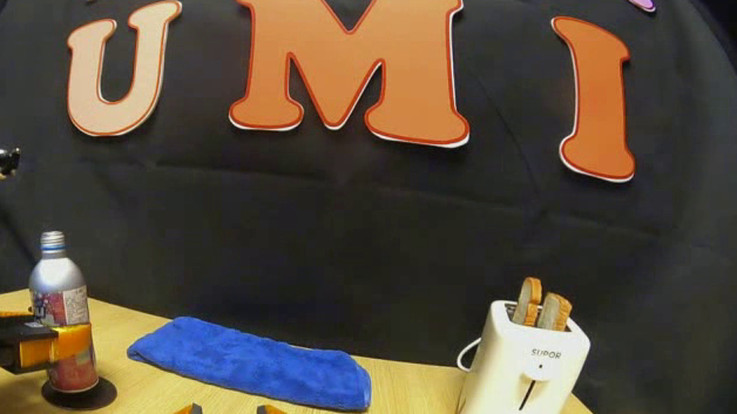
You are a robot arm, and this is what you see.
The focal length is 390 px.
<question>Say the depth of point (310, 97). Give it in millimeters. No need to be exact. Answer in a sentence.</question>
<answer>The camera is 562 millimetres from point (310, 97).</answer>
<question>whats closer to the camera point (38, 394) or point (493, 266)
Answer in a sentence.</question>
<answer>Point (38, 394) is nearer the lens.</answer>
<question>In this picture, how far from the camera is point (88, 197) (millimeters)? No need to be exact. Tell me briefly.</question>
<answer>About 589 millimetres from the camera.</answer>
